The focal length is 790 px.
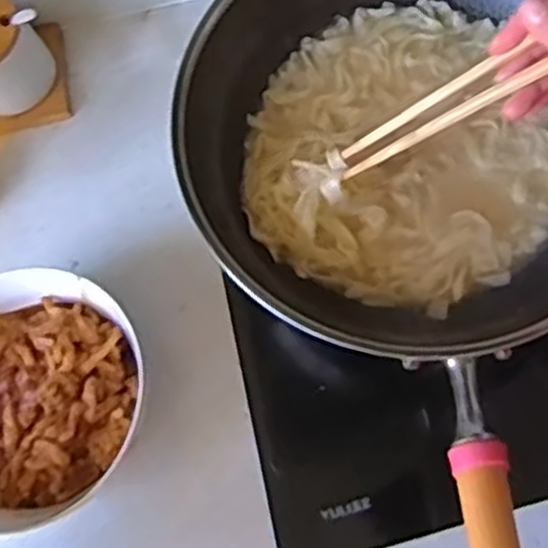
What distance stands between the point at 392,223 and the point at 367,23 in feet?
0.557

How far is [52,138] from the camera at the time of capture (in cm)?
74.2

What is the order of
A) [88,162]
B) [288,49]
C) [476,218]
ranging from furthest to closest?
1. [88,162]
2. [288,49]
3. [476,218]

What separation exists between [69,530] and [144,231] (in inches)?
9.00

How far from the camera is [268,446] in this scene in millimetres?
629

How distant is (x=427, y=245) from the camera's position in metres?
0.551

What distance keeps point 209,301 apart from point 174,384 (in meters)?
0.068

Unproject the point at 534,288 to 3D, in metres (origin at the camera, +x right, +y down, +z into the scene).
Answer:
(0.178, 0.010, 0.528)

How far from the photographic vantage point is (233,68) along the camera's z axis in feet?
1.892

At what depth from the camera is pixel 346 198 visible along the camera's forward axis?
0.535 metres

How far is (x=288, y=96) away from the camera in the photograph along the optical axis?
23.62 inches

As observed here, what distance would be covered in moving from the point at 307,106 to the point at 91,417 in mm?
278

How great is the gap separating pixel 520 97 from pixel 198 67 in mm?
236

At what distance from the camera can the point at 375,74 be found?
1.956ft

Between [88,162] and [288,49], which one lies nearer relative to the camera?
[288,49]

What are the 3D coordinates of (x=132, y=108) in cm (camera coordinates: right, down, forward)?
(-12.9, -15.3, 73.0)

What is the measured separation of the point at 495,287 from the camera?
538mm

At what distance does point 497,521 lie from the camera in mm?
429

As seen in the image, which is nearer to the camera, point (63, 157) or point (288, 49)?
point (288, 49)

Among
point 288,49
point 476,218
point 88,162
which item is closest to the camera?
point 476,218

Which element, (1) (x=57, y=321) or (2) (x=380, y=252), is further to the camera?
(1) (x=57, y=321)

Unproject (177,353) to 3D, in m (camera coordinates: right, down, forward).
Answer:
(-0.073, 0.059, 0.639)

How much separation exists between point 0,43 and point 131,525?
38.5cm
